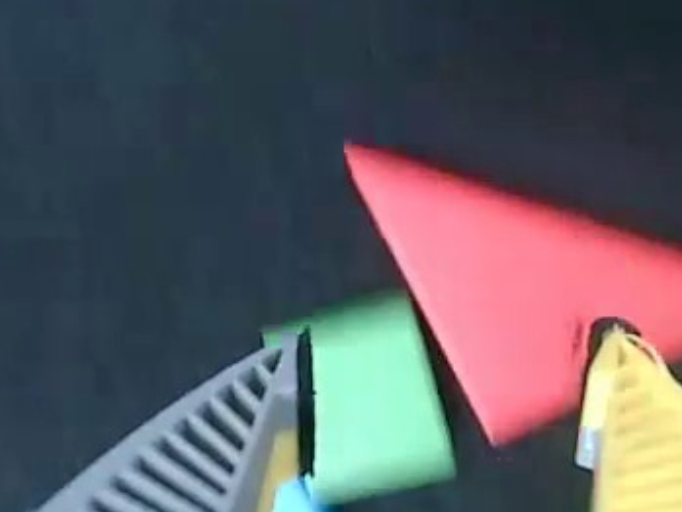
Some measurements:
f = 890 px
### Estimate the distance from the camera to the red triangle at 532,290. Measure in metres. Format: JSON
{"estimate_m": 0.194}

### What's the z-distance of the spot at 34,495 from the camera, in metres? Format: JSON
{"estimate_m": 0.215}

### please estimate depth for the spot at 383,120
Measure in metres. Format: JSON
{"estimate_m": 0.190}

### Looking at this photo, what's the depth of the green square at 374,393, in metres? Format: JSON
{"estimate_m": 0.198}

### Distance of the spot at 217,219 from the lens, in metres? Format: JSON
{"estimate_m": 0.198}

